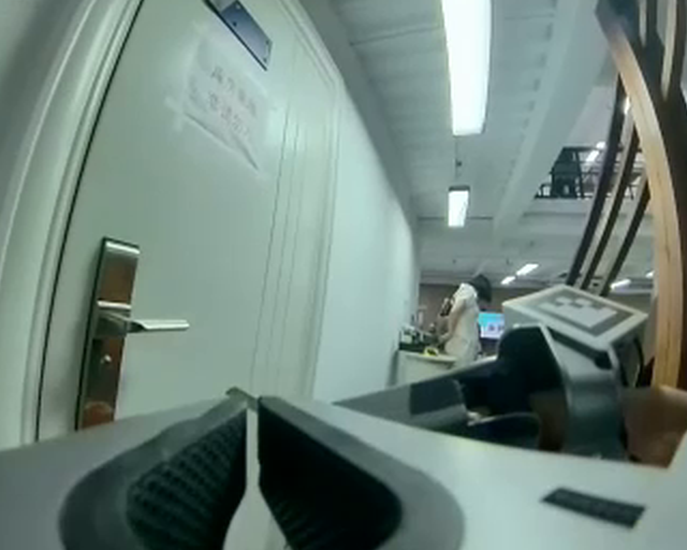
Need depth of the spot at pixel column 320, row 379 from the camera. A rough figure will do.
roughly 1.39m
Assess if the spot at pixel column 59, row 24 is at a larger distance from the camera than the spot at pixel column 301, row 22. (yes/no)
no
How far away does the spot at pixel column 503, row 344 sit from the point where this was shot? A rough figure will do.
roughly 0.16m
